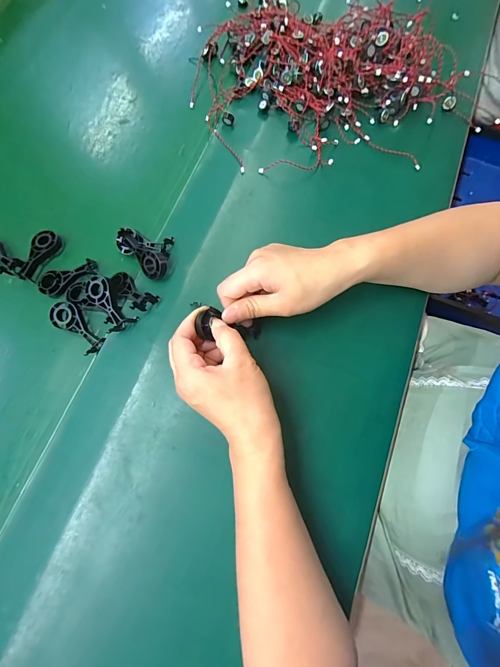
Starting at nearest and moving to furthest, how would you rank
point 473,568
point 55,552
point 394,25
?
1. point 473,568
2. point 55,552
3. point 394,25

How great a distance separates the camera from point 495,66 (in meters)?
0.63

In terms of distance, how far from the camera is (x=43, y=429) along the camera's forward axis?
304 millimetres

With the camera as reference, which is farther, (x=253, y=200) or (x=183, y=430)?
(x=253, y=200)

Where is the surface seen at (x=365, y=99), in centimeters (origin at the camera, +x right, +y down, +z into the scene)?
(14.6, -29.7, 39.8)

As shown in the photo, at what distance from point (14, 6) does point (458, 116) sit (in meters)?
0.66

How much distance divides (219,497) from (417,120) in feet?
1.62

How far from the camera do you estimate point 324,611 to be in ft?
0.69

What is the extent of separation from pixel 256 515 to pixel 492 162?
3.205ft

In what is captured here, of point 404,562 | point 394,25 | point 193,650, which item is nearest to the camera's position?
point 404,562

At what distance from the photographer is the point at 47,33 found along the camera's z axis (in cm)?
47.1

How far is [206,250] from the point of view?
0.35m

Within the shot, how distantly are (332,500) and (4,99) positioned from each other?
2.295 ft

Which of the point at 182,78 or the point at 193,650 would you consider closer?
the point at 193,650

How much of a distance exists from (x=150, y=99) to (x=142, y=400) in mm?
396

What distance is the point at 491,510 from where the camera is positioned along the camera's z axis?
0.20 m

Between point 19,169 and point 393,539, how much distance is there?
0.73 m

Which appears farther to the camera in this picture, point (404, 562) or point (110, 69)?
point (110, 69)

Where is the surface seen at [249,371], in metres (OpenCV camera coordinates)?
(0.000, 0.029, 0.240)

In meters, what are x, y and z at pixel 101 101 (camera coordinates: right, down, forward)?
(-0.197, -0.307, 0.415)

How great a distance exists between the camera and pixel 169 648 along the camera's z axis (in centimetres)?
34.2

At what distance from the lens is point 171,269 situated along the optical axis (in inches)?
13.29

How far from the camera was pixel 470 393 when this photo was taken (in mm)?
327
